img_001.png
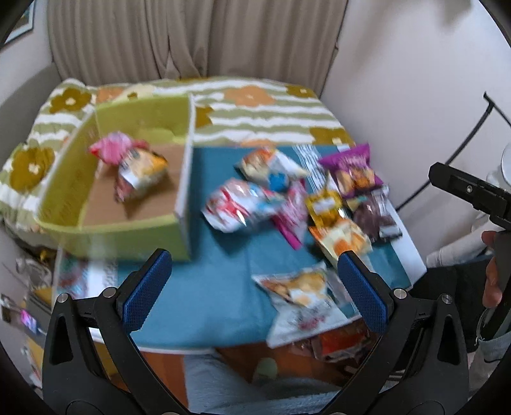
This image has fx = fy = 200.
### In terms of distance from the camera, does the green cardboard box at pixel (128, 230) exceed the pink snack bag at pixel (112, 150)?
Nope.

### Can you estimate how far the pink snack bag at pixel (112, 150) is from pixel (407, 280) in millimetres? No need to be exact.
677 mm.

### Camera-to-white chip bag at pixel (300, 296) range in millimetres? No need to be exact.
242 mm.

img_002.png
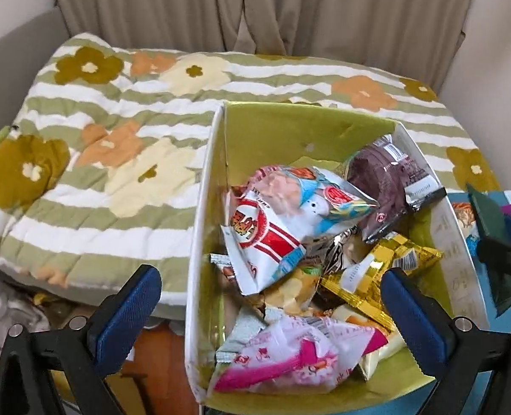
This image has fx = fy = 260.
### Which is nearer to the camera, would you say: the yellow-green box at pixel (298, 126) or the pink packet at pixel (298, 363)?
The pink packet.

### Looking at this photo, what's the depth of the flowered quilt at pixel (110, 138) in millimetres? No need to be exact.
734 mm.

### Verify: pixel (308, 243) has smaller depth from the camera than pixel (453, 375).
Nope.

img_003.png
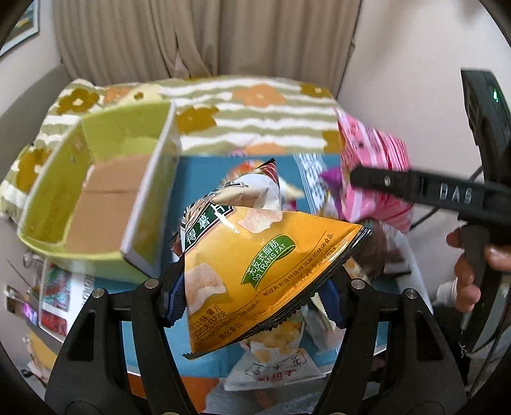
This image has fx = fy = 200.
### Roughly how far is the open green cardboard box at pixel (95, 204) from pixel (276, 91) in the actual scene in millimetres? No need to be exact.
1113 mm.

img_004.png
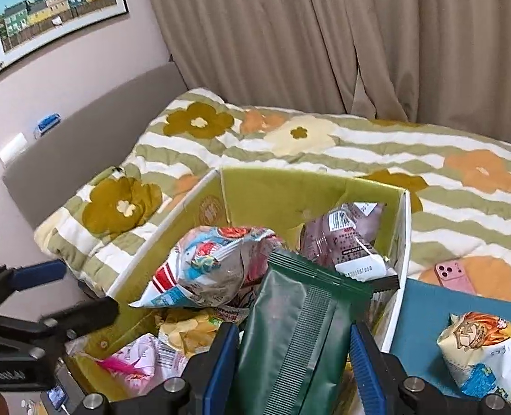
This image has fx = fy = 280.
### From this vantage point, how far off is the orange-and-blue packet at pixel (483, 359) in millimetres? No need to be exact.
164 mm.

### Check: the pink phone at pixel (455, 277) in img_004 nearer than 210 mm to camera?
Nope.

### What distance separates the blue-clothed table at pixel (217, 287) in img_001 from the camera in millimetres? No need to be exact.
273 mm.

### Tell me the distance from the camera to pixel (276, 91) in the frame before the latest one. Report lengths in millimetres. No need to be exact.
1079 mm.

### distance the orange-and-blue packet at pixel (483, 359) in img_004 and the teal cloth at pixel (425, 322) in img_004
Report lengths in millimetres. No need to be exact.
107 mm.

